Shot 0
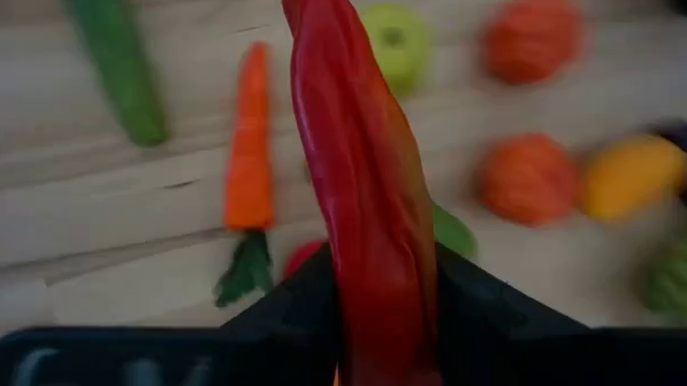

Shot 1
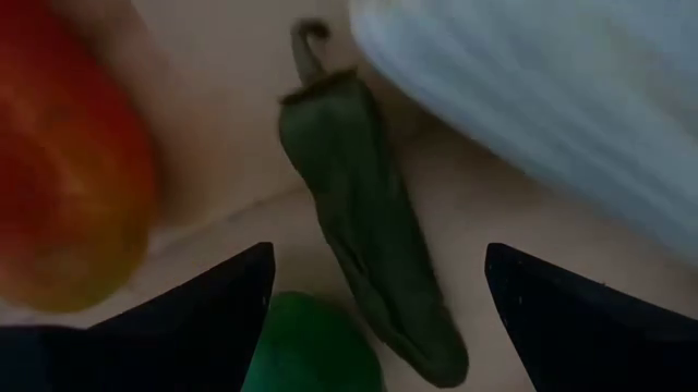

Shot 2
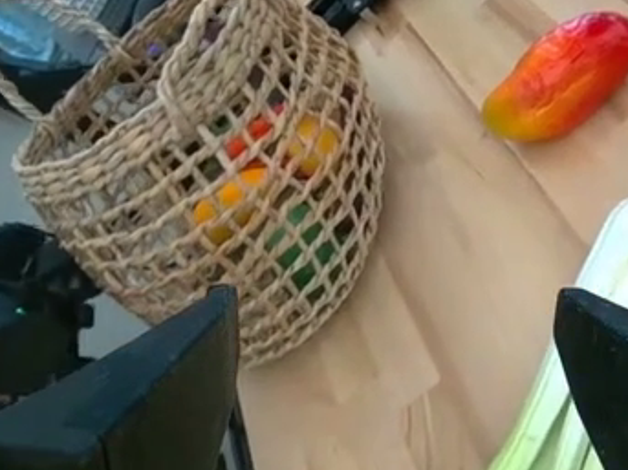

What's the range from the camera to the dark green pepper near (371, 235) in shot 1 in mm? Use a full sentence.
From the lens, the dark green pepper near (371, 235) in shot 1 is about 115 millimetres away.
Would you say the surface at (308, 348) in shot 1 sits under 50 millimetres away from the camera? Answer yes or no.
no
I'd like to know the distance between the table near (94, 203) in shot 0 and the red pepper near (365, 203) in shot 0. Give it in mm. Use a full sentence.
The table near (94, 203) in shot 0 and the red pepper near (365, 203) in shot 0 sit about 268 millimetres from each other.
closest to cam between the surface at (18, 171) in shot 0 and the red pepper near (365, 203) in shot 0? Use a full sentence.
Between the surface at (18, 171) in shot 0 and the red pepper near (365, 203) in shot 0, the one more in the foreground is the red pepper near (365, 203) in shot 0.
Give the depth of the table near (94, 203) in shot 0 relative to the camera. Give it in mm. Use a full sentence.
Relative to the camera, the table near (94, 203) in shot 0 sits at a depth of 273 millimetres.
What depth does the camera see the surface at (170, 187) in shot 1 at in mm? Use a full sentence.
The picture puts the surface at (170, 187) in shot 1 at a depth of 137 millimetres.
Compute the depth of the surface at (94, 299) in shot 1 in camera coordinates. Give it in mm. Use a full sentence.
The range from the camera to the surface at (94, 299) in shot 1 is 113 millimetres.
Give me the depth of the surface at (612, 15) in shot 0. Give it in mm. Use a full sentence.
The camera is separated from the surface at (612, 15) in shot 0 by 366 millimetres.
